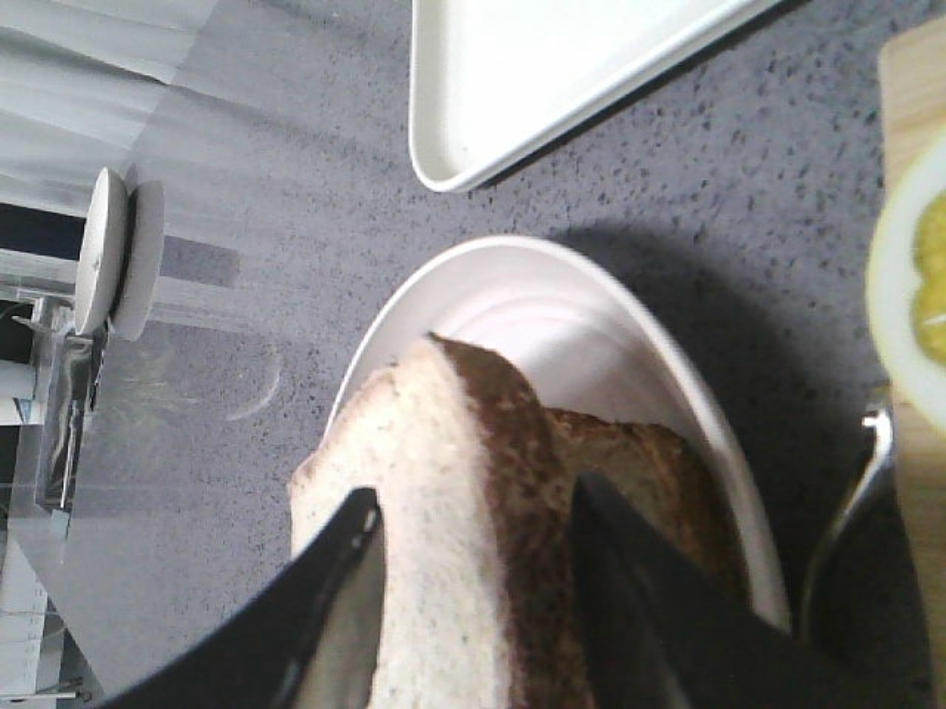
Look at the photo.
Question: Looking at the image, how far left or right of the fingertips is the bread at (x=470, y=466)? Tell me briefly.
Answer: Approximately 3 millimetres left.

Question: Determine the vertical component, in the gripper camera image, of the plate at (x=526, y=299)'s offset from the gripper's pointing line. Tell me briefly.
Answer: Go 10 millimetres up.

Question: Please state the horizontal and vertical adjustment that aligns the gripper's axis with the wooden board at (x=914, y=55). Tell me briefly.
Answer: You'd move 72 millimetres right and 72 millimetres up.

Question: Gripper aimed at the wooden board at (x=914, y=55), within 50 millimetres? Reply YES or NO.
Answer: NO

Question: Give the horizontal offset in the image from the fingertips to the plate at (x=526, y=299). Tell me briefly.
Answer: Around 12 millimetres right.

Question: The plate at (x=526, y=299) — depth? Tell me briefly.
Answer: About 201 millimetres from the camera.

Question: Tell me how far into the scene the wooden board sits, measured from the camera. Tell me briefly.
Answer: That's 123 millimetres.

